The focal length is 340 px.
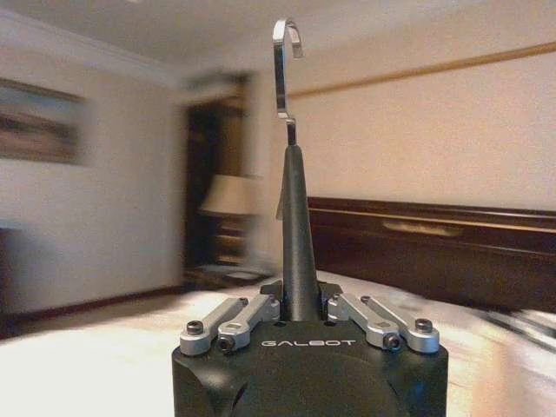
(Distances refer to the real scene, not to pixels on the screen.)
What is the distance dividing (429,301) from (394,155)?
906 mm

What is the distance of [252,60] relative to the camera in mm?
3079

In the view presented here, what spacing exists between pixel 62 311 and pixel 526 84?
3.850m

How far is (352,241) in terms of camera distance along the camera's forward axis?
2.324 metres

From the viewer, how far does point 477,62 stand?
6.052 ft

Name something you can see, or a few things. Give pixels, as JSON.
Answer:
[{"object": "clothes hanger", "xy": [295, 235]}]

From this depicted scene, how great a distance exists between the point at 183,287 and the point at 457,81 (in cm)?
335.0

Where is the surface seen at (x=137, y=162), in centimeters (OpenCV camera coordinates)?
(-146.8, -51.6, 352.2)

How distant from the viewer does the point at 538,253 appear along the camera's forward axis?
63.92 inches

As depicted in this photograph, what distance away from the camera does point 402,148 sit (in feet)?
7.007

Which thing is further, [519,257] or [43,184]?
[43,184]

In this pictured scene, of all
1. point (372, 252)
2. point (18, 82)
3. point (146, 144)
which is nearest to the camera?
point (372, 252)

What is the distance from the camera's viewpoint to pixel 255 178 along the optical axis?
3045 millimetres

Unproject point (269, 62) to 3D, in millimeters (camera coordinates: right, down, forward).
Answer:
(-88, -1280, 2917)

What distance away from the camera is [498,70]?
70.04 inches

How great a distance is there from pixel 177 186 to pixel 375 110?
243.4 cm

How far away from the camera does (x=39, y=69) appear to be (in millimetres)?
2839

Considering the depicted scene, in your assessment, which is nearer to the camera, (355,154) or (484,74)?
(484,74)
